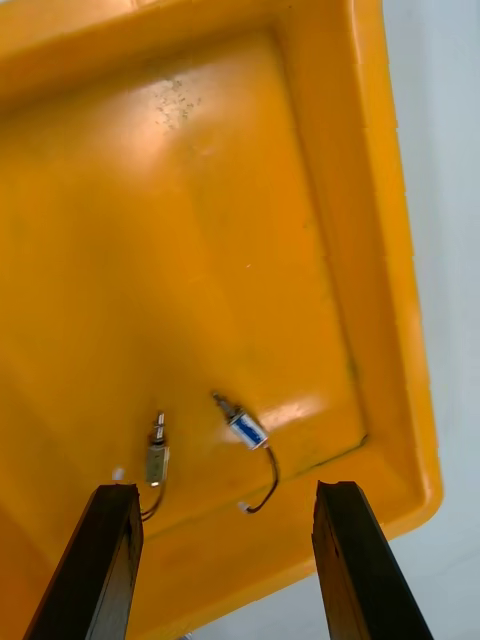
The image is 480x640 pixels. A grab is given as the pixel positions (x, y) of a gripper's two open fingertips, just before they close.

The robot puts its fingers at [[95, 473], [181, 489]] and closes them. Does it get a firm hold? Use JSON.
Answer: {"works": false, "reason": "slips"}

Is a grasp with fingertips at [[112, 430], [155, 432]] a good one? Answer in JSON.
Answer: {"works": false, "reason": "finger_hits_object"}

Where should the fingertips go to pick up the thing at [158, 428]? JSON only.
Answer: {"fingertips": [[130, 443], [182, 443]]}

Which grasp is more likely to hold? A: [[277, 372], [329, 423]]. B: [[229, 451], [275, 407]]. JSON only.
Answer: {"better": "B", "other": "misses"}

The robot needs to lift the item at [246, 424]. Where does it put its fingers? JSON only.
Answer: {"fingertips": [[224, 438], [263, 407]]}

